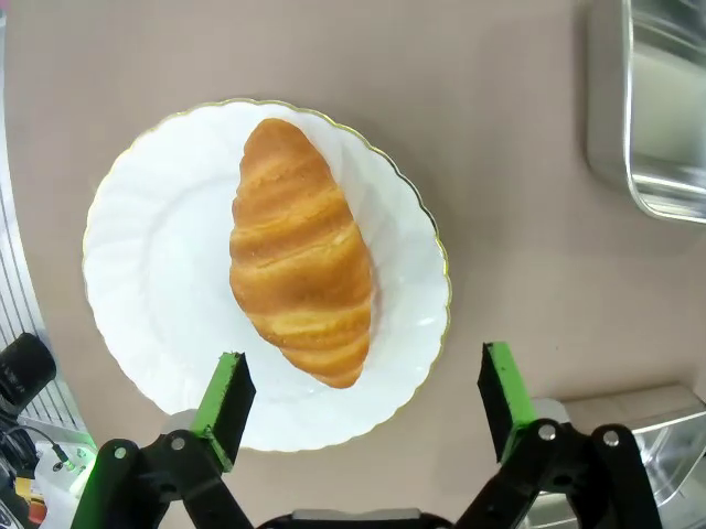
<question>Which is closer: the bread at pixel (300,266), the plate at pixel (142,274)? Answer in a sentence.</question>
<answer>The bread at pixel (300,266) and the plate at pixel (142,274) differ in depth, and the closer of them is the bread.</answer>
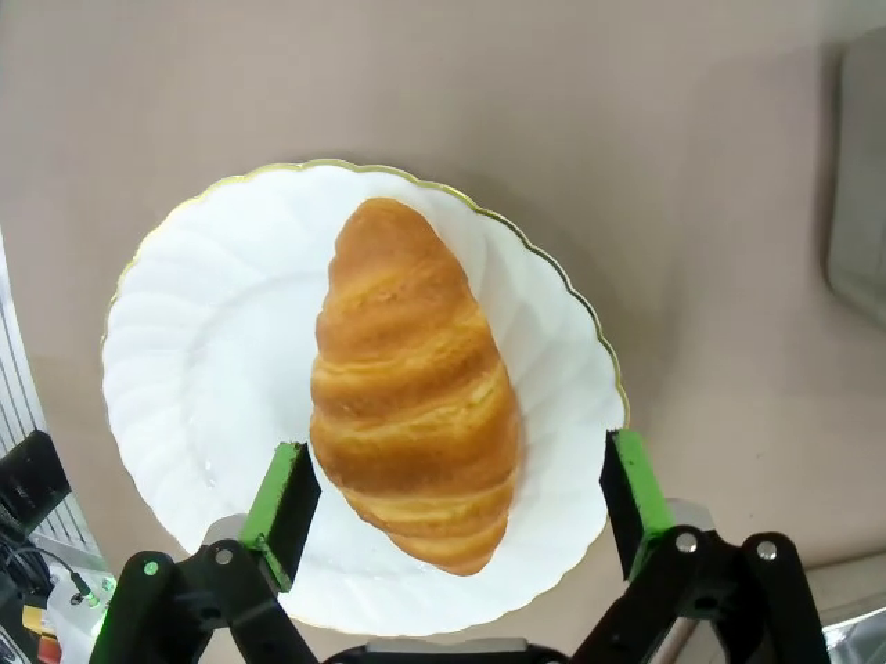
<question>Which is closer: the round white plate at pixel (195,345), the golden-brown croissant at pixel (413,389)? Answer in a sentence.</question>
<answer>The round white plate at pixel (195,345) and the golden-brown croissant at pixel (413,389) differ in depth, and the closer of them is the golden-brown croissant.</answer>
